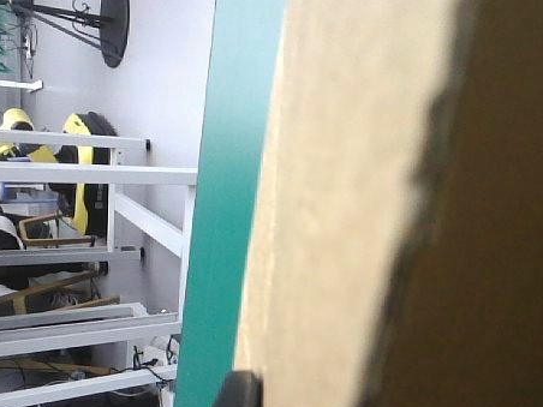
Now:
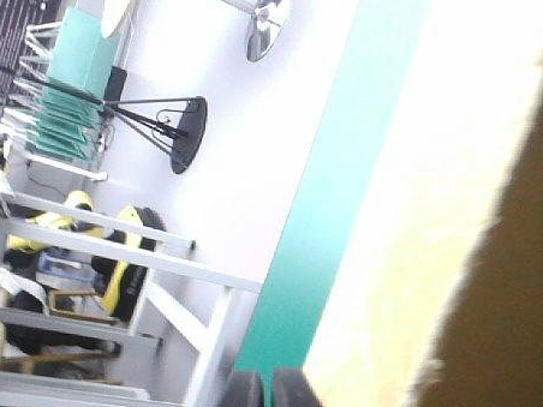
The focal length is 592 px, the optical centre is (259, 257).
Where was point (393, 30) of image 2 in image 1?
out of view
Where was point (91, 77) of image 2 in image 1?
out of view
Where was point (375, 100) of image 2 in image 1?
out of view
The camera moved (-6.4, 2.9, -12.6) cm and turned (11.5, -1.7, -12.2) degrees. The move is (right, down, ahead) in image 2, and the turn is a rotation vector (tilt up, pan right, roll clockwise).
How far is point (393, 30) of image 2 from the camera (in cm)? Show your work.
Match in image 1: out of view, so can't triangulate
Depth by eye: about 59.2 cm
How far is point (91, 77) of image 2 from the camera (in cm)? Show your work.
Match in image 1: out of view, so can't triangulate
Depth by eye: about 365.9 cm
